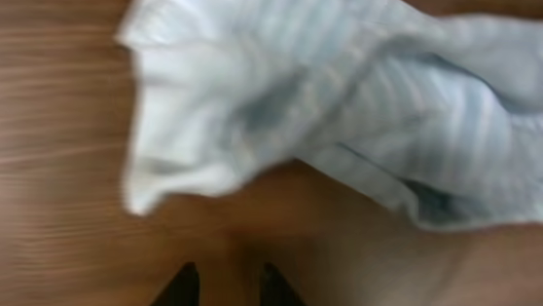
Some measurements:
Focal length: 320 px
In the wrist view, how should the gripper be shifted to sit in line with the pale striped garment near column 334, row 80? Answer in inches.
Approximately 1.7 inches right and 1.8 inches up.
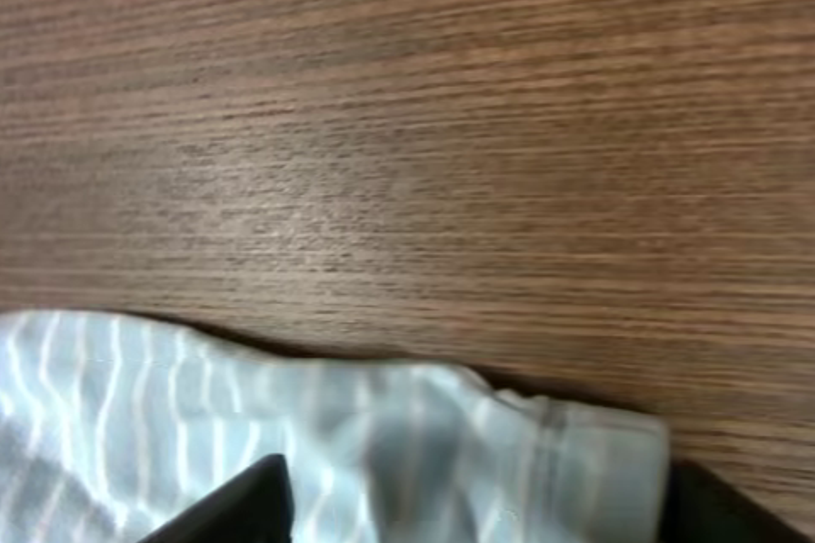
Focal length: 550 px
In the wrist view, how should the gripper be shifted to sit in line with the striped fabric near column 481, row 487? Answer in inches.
Approximately 0.0 inches left and 0.3 inches down.
